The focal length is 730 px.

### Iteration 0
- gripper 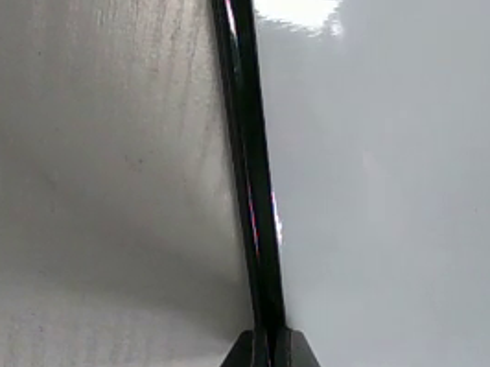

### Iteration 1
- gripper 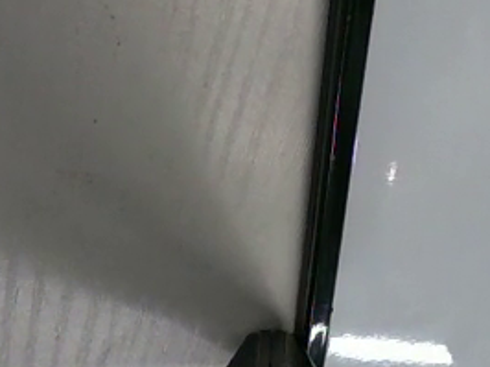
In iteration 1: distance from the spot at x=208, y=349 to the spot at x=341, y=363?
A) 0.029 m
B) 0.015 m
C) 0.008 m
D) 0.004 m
A)
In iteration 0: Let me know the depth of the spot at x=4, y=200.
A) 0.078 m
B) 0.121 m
B)
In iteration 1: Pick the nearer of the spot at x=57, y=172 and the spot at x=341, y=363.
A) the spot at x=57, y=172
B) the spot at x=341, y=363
A)
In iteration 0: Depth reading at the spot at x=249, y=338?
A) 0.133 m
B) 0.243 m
A)
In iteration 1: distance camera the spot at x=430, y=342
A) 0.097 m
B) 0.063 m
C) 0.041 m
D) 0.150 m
D)
